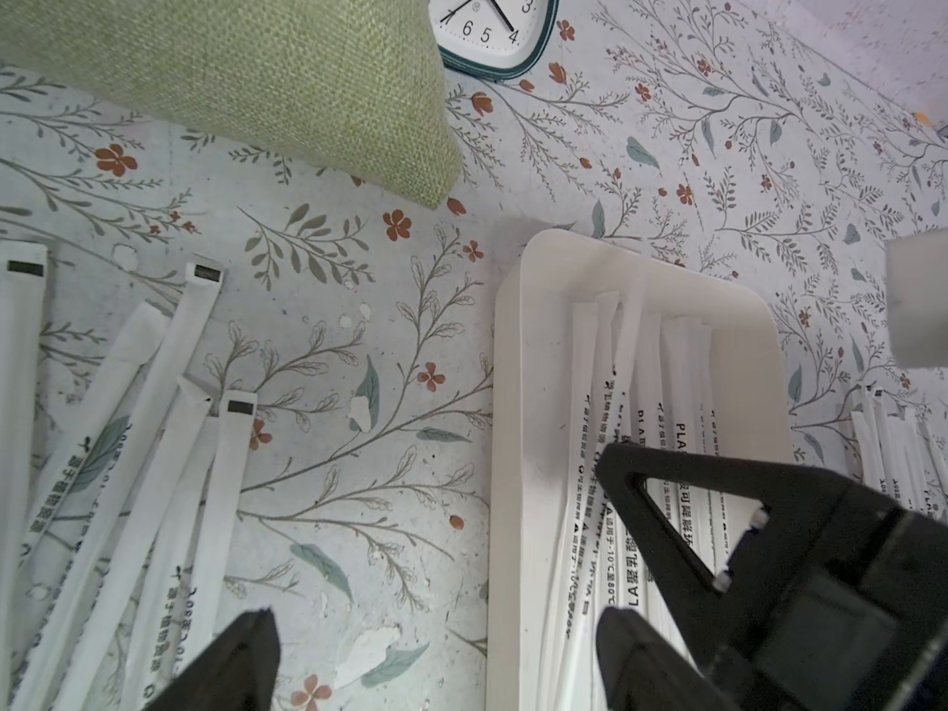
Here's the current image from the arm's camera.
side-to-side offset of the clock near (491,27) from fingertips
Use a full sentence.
To line the gripper up with the clock near (491,27), it needs to move 2.3 centimetres to the right.

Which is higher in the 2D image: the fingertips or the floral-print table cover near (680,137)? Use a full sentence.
In the 2D image, the floral-print table cover near (680,137) appears higher than the fingertips.

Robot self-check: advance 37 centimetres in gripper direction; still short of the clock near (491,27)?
no

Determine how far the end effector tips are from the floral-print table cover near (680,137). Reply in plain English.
Distance from the fingertips to the floral-print table cover near (680,137): 38.9 centimetres.

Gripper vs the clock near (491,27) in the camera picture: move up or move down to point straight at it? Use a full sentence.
From the wrist cam's viewpoint, getting the tool on the clock near (491,27) means going up.

